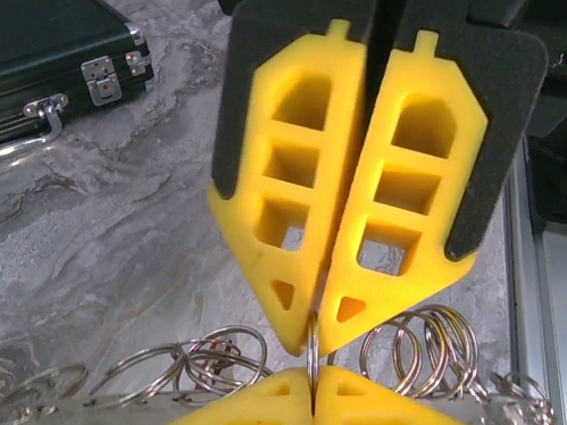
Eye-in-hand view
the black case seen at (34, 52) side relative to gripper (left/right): left
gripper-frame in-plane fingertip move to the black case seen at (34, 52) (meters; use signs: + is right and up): (-0.227, 0.044)
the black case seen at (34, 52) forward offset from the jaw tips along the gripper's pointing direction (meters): 0.318
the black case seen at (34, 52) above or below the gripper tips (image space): above
